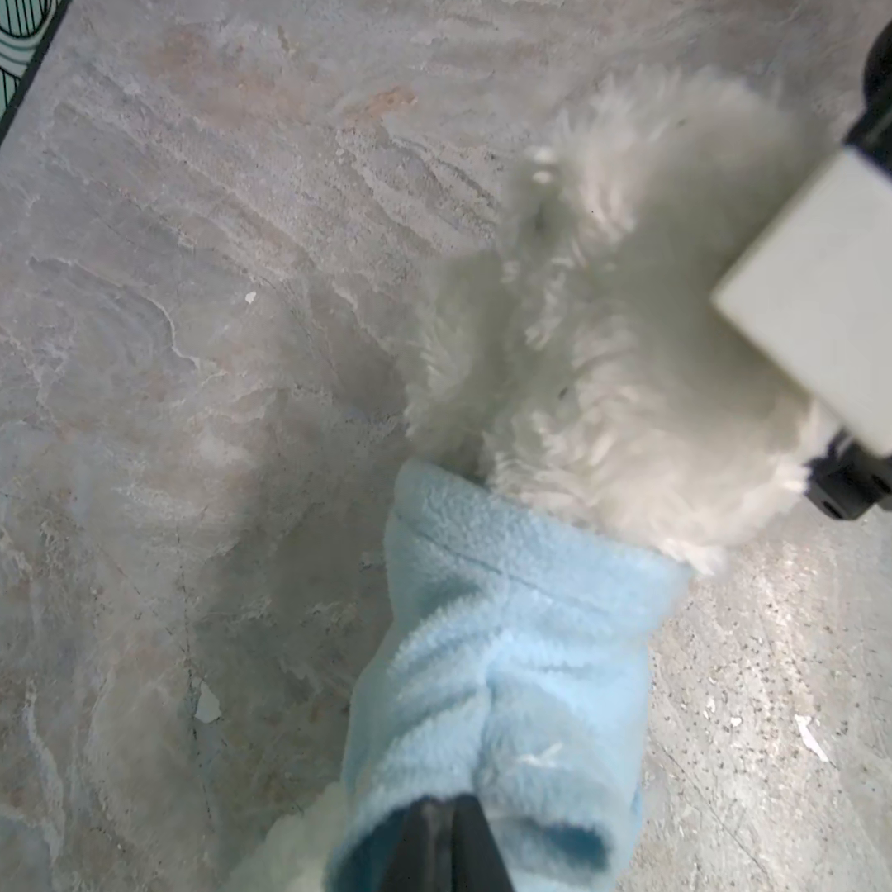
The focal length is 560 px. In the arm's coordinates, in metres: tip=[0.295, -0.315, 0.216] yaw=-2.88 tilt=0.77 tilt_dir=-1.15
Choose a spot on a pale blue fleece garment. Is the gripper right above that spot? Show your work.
Pale blue fleece garment: pixel (502, 689)
Spot straight below the gripper: (492, 729)
Offset right in the picture: about 0.012 m
Offset up in the picture: about 0.021 m
Picture right, in the arm's axes = (cos(yaw), sin(yaw)) = (cos(-2.88), sin(-2.88)) = (-0.966, -0.259)
Picture up, in the arm's axes = (-sin(yaw), cos(yaw)) = (0.259, -0.966)
Move = offset right * picture right + offset up * picture up = 0.012 * (-0.966, -0.259) + 0.021 * (0.259, -0.966) = (-0.006, -0.023) m
Goal = tip + move = (0.295, -0.315) + (-0.006, -0.023) = (0.289, -0.338) m
Distance to move = sqrt((-0.006)^2 + (-0.023)^2) = 0.024 m
Lined up (within 0.02 m)? 0.024 >= 0.02, so no
